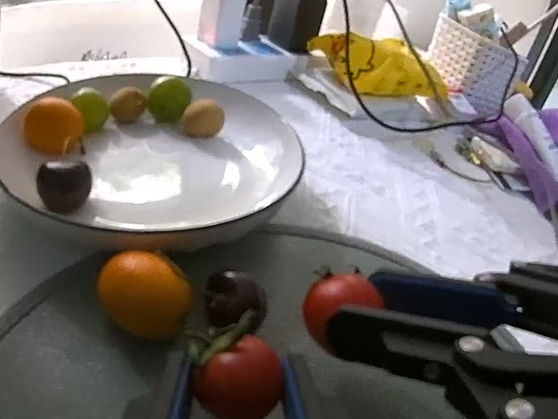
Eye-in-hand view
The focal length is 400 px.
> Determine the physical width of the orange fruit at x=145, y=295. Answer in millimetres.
36 mm wide.
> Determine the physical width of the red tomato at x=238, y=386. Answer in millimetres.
25 mm wide.
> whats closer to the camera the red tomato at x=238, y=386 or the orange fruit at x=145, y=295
Going with the red tomato.
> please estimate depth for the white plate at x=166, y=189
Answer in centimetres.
Roughly 21.4 cm from the viewpoint.
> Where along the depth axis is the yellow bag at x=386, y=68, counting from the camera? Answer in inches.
Maybe 12.3 in.
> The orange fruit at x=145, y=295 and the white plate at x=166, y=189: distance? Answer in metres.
The distance is about 0.094 m.
